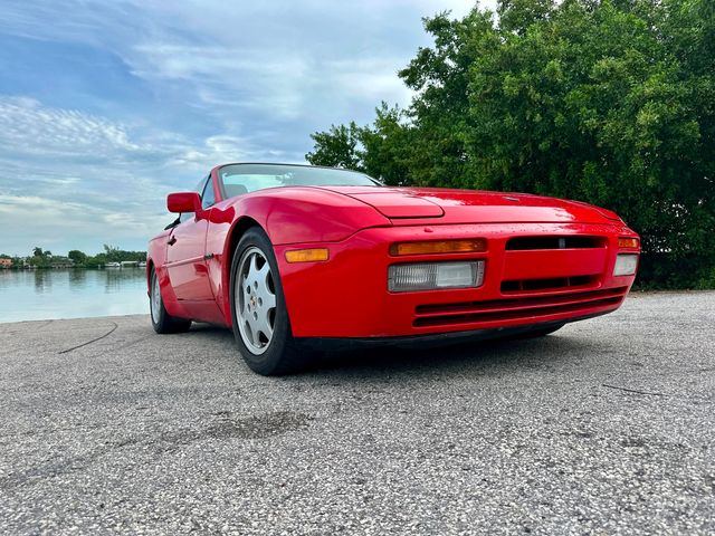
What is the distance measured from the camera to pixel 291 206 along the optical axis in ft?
8.14

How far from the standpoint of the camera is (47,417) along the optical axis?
2.09 meters

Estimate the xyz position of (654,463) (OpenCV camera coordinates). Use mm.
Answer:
(736, 486, 1385)

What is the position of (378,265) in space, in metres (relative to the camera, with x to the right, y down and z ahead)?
(0.08, -0.01, 2.15)

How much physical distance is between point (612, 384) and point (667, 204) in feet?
36.2

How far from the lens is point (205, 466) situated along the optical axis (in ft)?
4.94

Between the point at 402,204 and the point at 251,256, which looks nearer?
the point at 402,204

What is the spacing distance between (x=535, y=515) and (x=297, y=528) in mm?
492

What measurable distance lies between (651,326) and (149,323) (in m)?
5.53

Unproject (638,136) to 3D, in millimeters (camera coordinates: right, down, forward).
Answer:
(4785, -2236, 9508)

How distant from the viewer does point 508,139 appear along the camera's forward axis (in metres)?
12.1

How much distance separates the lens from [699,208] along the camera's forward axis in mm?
11273

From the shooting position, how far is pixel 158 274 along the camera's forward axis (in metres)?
4.87

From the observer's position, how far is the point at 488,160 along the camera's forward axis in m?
13.8

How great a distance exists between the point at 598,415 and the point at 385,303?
838 mm

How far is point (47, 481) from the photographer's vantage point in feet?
4.75

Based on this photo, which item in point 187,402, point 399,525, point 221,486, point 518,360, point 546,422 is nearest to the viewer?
point 399,525

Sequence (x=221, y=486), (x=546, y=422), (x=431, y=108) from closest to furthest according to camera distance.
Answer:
(x=221, y=486), (x=546, y=422), (x=431, y=108)

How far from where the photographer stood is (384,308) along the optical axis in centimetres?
219

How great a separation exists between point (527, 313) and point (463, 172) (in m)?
14.8

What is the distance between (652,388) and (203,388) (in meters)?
1.84

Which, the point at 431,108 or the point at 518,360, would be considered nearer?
the point at 518,360

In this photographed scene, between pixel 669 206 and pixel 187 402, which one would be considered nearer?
pixel 187 402
